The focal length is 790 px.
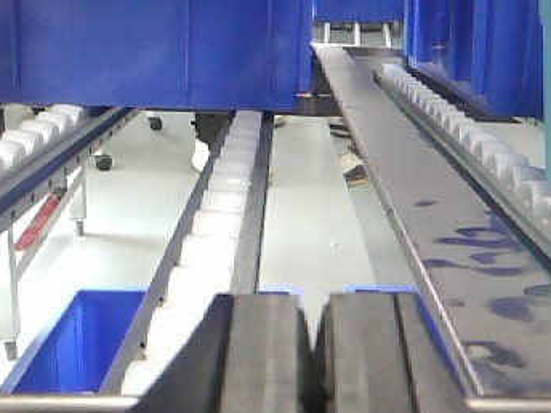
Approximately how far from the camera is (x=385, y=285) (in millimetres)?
386

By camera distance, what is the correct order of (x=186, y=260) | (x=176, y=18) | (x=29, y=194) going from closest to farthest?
(x=186, y=260)
(x=29, y=194)
(x=176, y=18)

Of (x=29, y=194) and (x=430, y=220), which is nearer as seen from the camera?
(x=430, y=220)

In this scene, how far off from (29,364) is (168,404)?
1.009 metres

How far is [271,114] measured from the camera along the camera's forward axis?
64.6 cm

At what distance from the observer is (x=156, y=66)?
62.2 cm

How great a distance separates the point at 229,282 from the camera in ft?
1.099

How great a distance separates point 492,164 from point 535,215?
0.100m

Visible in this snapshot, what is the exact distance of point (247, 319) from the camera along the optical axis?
10.5cm

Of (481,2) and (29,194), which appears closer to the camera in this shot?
(29,194)

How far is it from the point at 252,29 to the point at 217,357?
53.5cm

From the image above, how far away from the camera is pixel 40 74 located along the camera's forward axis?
62.3cm

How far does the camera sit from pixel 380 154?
48.2 cm

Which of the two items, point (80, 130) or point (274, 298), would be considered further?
point (80, 130)

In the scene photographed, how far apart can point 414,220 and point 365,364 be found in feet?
0.870

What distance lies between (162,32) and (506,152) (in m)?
0.279

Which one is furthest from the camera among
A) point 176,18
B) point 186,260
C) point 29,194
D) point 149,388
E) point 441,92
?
point 441,92

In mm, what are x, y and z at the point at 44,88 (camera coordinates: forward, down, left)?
(629, -94, 184)

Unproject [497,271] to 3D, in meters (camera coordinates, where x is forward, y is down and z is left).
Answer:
(0.274, 0.022, -0.076)

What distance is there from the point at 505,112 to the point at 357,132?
0.557ft

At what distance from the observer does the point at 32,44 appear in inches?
24.11

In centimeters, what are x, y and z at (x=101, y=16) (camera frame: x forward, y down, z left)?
(60.4, -14.7, 13.5)

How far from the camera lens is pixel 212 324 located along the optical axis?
10.5 centimetres
